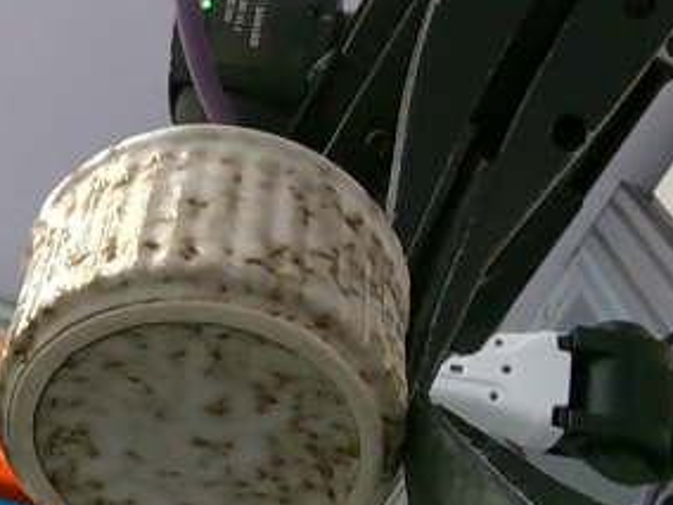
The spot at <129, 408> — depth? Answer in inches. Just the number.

5

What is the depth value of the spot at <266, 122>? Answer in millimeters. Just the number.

305

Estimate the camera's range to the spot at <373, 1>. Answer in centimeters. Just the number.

23

